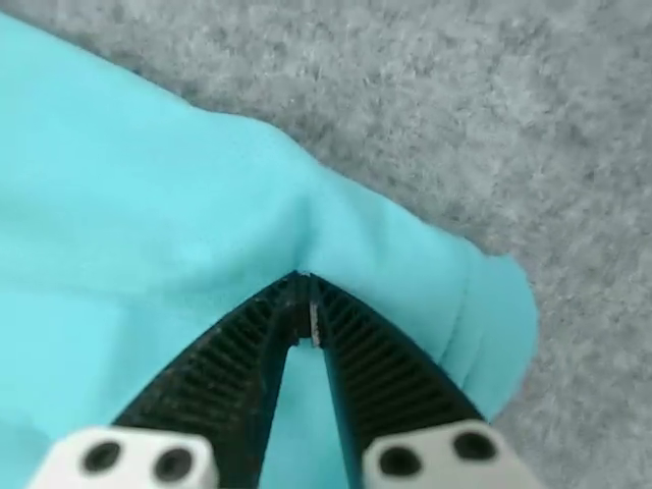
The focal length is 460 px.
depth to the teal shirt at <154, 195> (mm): 120
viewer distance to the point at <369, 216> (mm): 128
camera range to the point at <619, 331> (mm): 153
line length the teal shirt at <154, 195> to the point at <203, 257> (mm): 20
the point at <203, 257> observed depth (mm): 123
